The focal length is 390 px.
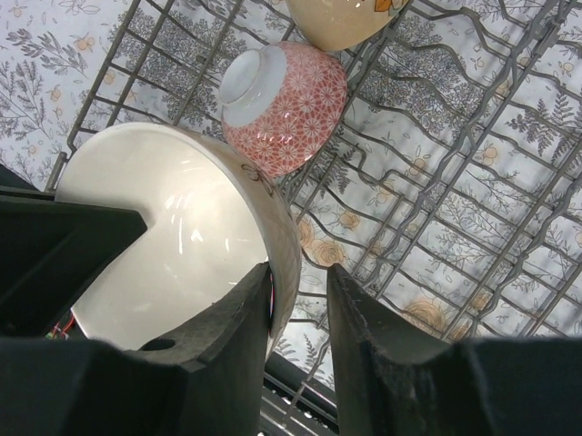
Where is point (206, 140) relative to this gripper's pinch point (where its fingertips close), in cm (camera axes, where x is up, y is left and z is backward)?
(4.8, 3.3, 0.4)

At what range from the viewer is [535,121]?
1.079 ft

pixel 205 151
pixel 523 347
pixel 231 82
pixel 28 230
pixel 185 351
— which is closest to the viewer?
pixel 523 347

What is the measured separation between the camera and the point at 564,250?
1.086ft

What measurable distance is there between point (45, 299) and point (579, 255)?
1.271 feet

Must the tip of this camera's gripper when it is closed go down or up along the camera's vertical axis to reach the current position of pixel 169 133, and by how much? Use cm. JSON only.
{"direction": "up", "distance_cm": 5.1}

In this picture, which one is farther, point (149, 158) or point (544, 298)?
point (544, 298)

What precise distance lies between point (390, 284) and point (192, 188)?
0.771 feet

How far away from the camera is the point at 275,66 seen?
0.933ft

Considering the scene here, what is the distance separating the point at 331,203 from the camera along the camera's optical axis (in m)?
0.37

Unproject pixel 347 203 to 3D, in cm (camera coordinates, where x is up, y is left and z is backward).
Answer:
(1.3, -5.4, -37.0)

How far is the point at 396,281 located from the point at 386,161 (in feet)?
0.37

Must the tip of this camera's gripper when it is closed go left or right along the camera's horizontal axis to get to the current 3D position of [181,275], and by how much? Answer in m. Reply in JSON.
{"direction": "left", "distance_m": 0.061}

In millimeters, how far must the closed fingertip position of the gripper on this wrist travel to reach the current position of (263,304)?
34

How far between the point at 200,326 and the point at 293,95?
223 mm

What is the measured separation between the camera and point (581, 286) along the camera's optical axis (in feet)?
1.08

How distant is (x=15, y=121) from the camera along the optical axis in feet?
1.47

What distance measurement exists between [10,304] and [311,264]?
0.859 ft

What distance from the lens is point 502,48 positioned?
1.084 feet

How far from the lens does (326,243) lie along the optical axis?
37.7cm

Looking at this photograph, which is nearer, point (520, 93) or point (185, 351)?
point (185, 351)

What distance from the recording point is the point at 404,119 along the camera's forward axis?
35.3cm

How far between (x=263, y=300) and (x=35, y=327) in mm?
111

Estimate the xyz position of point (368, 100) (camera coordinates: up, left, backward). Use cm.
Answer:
(10.7, -7.1, -35.7)

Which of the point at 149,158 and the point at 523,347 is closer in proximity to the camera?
the point at 523,347

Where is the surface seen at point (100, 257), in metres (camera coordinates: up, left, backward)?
(-0.019, 0.090, -0.186)

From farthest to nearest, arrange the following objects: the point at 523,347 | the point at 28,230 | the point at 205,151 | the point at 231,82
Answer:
the point at 231,82 → the point at 28,230 → the point at 205,151 → the point at 523,347
